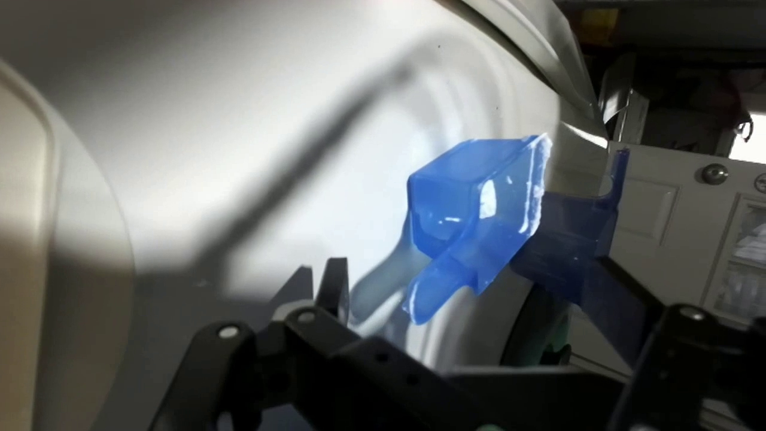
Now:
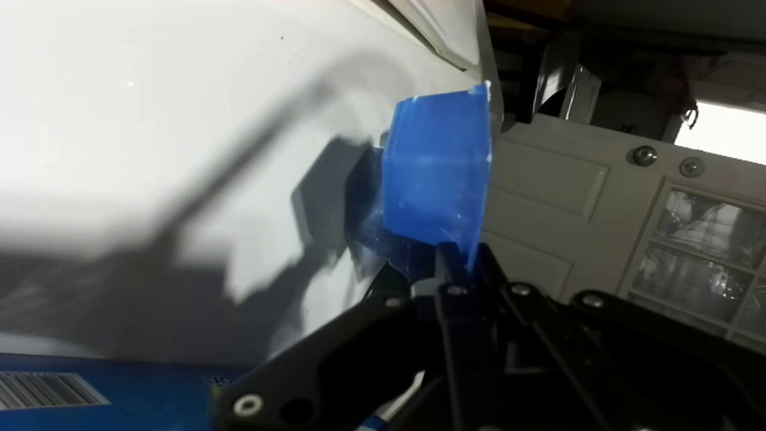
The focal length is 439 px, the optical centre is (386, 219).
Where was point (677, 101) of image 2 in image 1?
[729, 115]
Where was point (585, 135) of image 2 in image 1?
[649, 157]
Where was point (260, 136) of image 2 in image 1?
hidden
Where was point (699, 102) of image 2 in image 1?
[753, 114]
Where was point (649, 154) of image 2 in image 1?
[720, 172]
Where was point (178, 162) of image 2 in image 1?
hidden
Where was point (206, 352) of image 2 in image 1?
hidden
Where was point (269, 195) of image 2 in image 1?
hidden
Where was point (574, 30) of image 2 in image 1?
[627, 55]
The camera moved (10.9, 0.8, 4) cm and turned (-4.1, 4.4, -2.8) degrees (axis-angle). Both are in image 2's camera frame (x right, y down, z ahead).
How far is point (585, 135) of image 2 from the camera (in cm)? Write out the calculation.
In image 1: (649, 157)
Lens distortion: small
Without the rotation = (649, 157) rotated by (4.1, -4.4, 2.8) degrees = (611, 140)
Disparity in x = 611 − 585 = 26 px
Pixels from centre = 611 − 386 = 225 px
Depth = (focal length × move right − pixels from centre × move ahead) / disparity = (439 × 10.9 − 225 × 4) / 26 = (4785.1 − 900) / 26 = 3885.1 / 26 = 149.4 cm
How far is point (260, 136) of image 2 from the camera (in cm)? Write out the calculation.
In image 1: hidden, so can't triangulate
Estimated depth ≈ 24.6 cm
